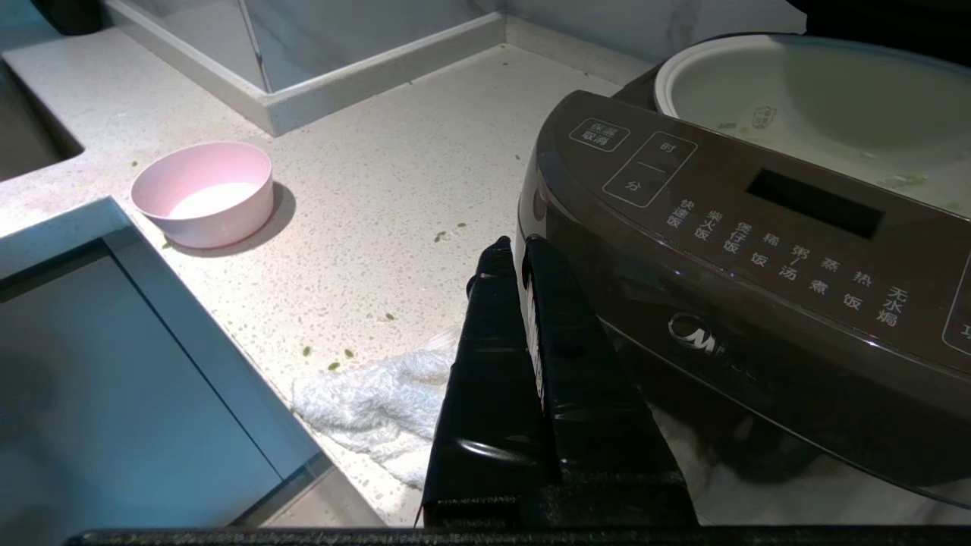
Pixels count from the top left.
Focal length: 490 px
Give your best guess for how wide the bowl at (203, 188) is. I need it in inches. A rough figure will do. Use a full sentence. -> From the image, the width of the bowl at (203, 188) is estimated at 5 in.
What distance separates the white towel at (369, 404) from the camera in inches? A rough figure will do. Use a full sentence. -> The white towel at (369, 404) sits 12 in from the camera.
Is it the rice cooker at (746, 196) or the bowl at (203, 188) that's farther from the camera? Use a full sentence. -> For the rice cooker at (746, 196) versus the bowl at (203, 188), the deeper object is the bowl.
